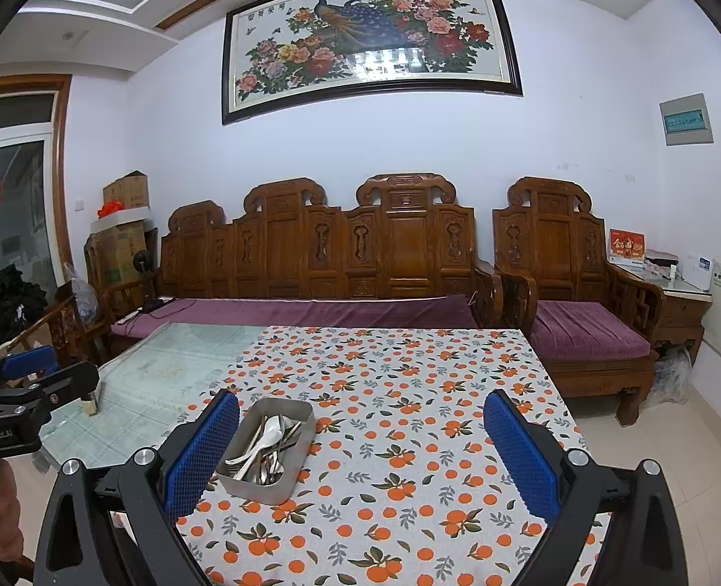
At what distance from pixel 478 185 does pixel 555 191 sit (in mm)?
444

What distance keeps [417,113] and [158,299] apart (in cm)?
201.9

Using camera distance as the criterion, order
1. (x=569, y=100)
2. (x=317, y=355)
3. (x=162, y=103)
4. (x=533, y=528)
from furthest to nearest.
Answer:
(x=162, y=103)
(x=569, y=100)
(x=317, y=355)
(x=533, y=528)

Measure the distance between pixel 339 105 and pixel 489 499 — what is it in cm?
179.6

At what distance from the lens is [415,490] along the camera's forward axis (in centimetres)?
38.2

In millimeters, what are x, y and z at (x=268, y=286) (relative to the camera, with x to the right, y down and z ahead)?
(-537, -41, 1722)

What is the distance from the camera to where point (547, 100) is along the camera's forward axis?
1203mm

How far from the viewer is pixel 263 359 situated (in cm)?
80.9

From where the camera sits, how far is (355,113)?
1.47 meters

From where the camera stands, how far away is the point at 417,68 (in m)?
1.31

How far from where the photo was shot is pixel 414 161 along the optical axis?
148.6cm

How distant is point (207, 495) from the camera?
1.193 feet

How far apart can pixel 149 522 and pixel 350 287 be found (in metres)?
1.57

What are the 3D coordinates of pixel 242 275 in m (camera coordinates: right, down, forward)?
(-0.724, -0.114, 1.760)

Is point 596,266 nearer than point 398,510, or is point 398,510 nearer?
point 398,510

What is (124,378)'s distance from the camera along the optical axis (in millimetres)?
702

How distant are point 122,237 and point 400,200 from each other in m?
1.89

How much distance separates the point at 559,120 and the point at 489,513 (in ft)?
6.01

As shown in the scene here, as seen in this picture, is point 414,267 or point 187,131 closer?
point 414,267

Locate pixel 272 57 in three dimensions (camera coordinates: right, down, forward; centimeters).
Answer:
(-54.6, -148.8, 141.6)

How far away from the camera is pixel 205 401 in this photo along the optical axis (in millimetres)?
616

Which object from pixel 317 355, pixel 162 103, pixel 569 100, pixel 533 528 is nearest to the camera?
pixel 533 528
